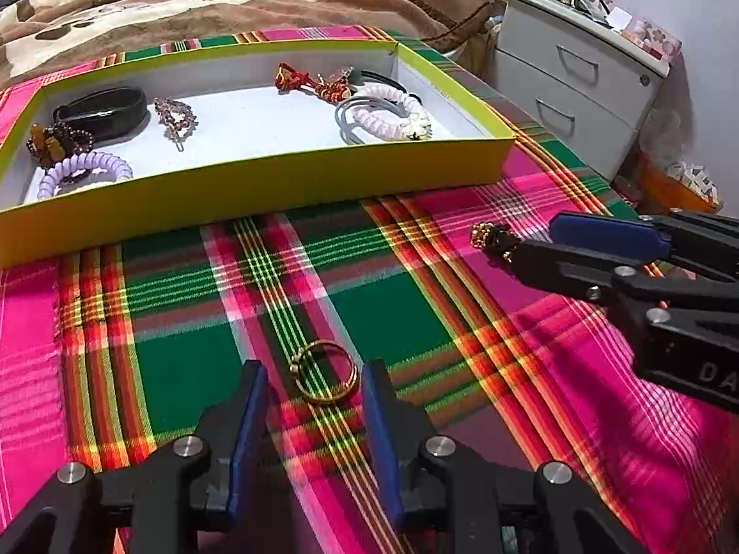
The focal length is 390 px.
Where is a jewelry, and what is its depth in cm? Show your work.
Position in the image: (345, 389)
Edges: (306, 343), (341, 400)
Apparent size = sqrt((341 - 306)^2 + (400 - 343)^2) = 67 px
Real size ≈ 2.4 cm
Depth = focal length * real size / apparent size = 390 * 2.4 / 67 = 14.0 cm
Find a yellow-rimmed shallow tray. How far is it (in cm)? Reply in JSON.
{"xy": [284, 167], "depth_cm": 16.2}
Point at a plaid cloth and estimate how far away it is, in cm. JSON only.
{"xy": [93, 358], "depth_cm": 12.6}
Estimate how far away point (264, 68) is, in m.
0.263
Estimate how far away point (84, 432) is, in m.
0.108
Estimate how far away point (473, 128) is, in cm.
22.8
